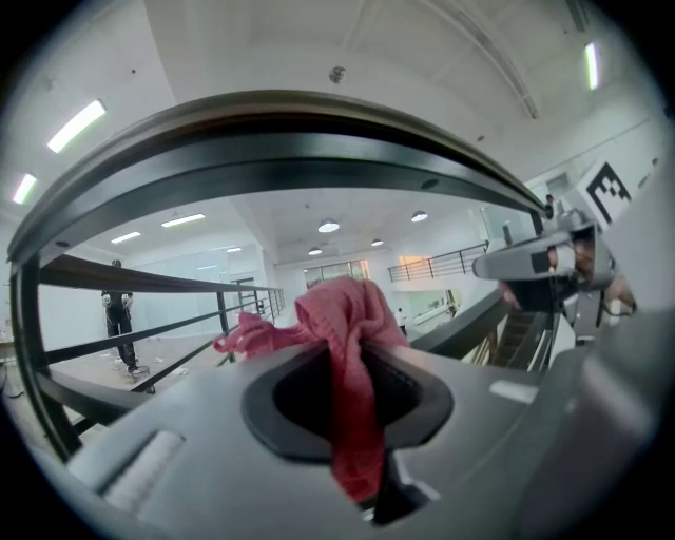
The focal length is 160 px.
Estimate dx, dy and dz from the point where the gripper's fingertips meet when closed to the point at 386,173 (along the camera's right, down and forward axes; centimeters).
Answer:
(3.4, -13.2, 1.6)

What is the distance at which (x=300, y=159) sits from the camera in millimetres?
98

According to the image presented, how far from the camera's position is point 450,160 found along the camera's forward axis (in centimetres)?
12.9

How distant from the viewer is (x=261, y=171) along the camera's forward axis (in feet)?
0.32

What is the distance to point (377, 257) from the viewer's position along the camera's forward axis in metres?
8.09

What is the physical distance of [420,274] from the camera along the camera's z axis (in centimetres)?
606.2

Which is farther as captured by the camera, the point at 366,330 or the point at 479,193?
the point at 479,193

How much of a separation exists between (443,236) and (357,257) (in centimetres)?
400.9

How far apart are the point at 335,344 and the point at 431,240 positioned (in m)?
6.53

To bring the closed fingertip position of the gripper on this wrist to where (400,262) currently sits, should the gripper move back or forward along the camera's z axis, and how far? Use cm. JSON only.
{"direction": "forward", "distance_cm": 707.4}

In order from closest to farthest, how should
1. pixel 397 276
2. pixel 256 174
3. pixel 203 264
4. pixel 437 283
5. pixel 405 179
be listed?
pixel 256 174 → pixel 405 179 → pixel 203 264 → pixel 437 283 → pixel 397 276

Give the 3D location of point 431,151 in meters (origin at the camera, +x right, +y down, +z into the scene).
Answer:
(0.087, -0.105, 0.119)

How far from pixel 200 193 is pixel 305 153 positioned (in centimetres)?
8.7

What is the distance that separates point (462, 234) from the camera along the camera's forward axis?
14.543 ft

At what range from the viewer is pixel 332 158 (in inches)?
4.06

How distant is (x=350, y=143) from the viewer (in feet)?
0.33

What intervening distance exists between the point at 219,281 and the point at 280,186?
186.16 inches

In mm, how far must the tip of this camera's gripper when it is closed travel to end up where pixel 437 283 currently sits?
6404

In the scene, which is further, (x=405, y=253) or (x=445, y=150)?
(x=405, y=253)

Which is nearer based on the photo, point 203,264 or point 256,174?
point 256,174

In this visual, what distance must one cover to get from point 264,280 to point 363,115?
4.40 meters

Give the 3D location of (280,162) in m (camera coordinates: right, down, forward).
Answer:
(-0.041, -0.069, 0.096)

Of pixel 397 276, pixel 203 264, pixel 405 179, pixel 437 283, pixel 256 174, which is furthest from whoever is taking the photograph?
pixel 397 276

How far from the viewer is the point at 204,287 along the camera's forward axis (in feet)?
2.68

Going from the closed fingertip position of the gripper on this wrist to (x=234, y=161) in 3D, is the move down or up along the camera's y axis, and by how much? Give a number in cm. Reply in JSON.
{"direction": "up", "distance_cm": 12.0}

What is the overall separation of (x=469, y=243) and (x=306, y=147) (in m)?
5.92

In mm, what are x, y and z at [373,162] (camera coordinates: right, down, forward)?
(28, -79, 113)
